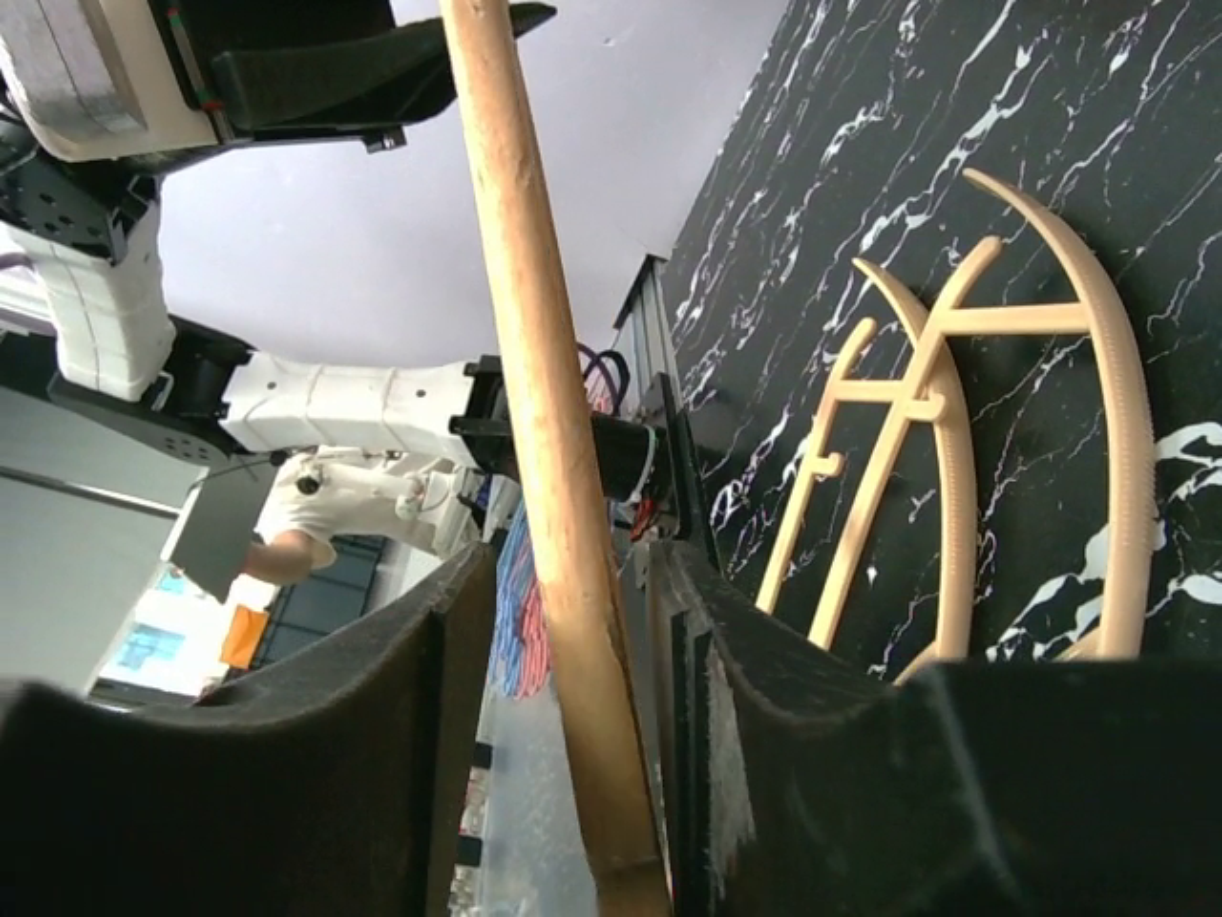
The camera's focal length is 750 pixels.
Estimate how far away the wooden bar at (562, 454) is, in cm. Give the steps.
Real size ~ 1.2 cm
Edges: (519, 462), (593, 450)
Apparent size = sqrt((593 - 519)**2 + (462 - 450)**2) = 75 px
Distance from the camera = focal length * real size / apparent size = 750 * 1.2 / 75 = 12.0 cm
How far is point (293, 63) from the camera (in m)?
0.254
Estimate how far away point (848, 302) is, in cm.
37.6
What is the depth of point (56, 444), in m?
2.974
